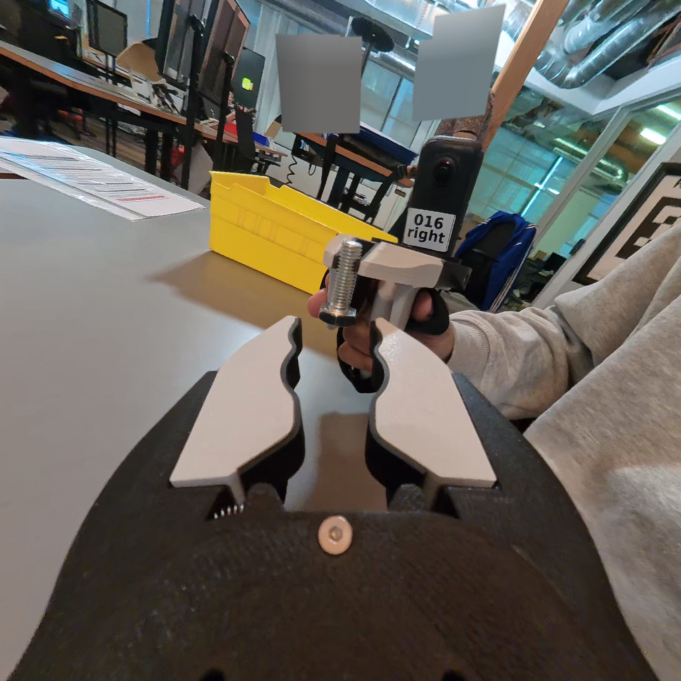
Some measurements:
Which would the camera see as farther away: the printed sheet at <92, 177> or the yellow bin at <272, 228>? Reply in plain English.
Looking at the printed sheet at <92, 177> and the yellow bin at <272, 228>, the one further back is the printed sheet.
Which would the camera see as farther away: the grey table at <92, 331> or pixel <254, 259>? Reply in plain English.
Looking at the grey table at <92, 331> and pixel <254, 259>, the one further back is pixel <254, 259>.
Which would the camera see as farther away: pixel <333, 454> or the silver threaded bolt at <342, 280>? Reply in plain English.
Looking at pixel <333, 454> and the silver threaded bolt at <342, 280>, the one further back is pixel <333, 454>.
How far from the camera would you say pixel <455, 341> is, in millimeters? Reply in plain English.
Pixel <455, 341> is at a depth of 261 millimeters.
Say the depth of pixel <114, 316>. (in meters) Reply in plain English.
Pixel <114, 316> is at a depth of 0.240 meters.
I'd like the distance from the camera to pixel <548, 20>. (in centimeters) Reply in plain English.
Pixel <548, 20> sits 200.1 centimeters from the camera.
